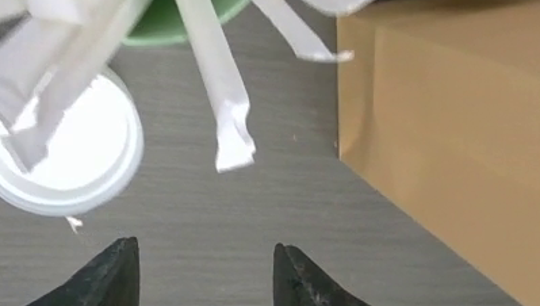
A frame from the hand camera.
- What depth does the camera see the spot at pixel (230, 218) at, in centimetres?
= 43.4
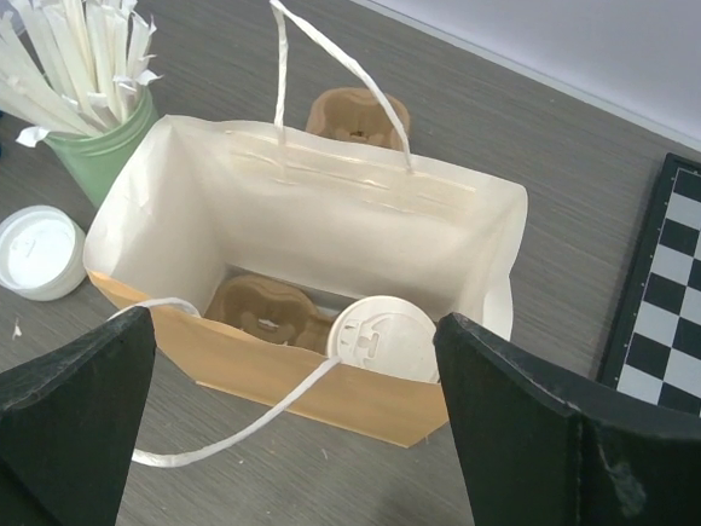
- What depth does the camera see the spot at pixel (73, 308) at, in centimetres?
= 52.2
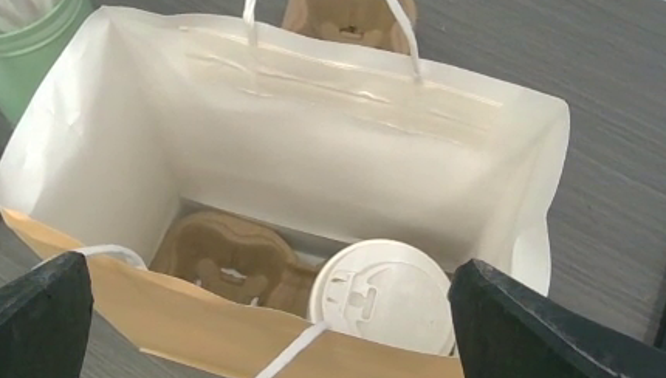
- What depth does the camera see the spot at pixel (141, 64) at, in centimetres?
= 33.3
